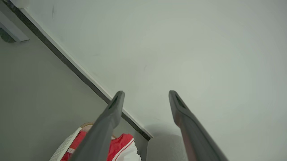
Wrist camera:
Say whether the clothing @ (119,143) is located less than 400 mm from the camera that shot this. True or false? False.
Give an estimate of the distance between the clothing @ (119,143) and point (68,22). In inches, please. 24.5 in.
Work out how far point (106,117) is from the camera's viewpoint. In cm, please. 7.8 cm.
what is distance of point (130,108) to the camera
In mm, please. 771 mm.
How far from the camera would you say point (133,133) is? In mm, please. 829 mm.
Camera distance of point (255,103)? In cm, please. 63.5 cm.
